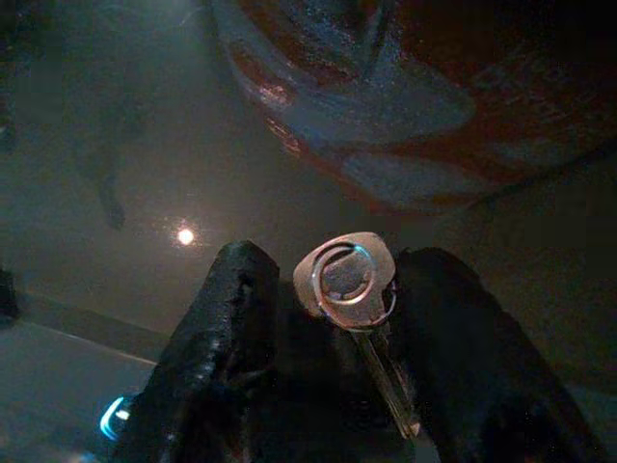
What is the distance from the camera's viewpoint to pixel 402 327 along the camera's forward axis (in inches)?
3.11

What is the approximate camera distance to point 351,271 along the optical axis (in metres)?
0.092

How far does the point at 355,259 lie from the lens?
0.303 ft

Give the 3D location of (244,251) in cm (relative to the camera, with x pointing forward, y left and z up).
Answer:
(9.0, 1.4, -0.6)

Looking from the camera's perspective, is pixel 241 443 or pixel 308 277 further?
pixel 308 277

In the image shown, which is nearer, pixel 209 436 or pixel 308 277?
pixel 209 436

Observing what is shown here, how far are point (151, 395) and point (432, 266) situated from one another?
0.199 feet

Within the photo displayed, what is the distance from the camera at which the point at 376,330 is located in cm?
8.6

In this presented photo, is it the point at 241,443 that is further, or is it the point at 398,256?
the point at 398,256

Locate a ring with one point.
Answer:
(350, 284)

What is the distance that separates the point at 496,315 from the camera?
7.3cm

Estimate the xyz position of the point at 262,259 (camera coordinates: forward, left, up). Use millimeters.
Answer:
(90, 10, -8)

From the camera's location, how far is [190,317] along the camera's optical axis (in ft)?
0.232

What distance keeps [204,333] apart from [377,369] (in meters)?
0.041

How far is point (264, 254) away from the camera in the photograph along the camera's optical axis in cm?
9.3

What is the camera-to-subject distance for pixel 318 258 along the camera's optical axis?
0.303 feet
